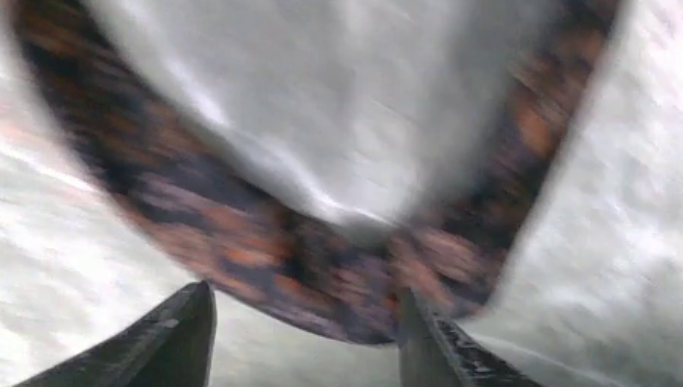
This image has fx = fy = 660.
The z-distance from the camera to the spot at (99, 265) is 231 millimetres.
The range from the camera to the spot at (268, 325) is 230 millimetres.
The camera is separated from the spot at (128, 337) by 106 millimetres.
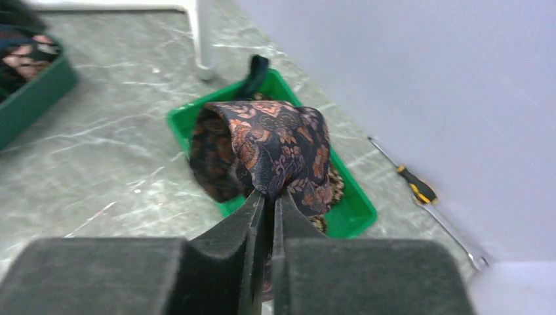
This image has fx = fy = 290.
The z-distance from the camera to the spot at (309, 76) is 688 millimetres.
The range from the camera to the spot at (106, 96) is 558 millimetres.
The camera is separated from the spot at (43, 177) by 485 millimetres.
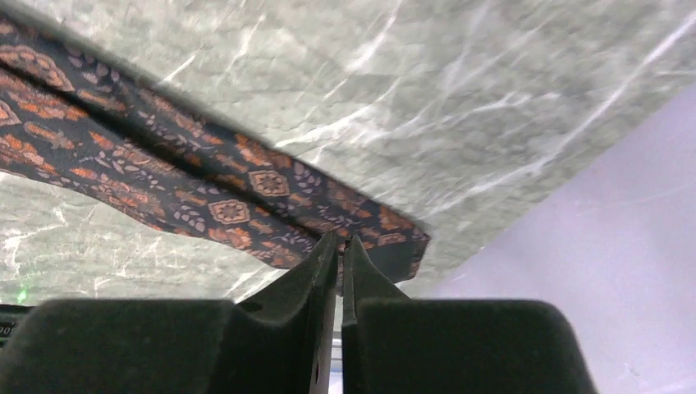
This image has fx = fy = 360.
The z-distance from the camera to the spot at (208, 108) is 139 millimetres.
The range from the camera to the spot at (547, 38) is 143 millimetres.
The camera is separated from the spot at (322, 242) by 131 millimetres.
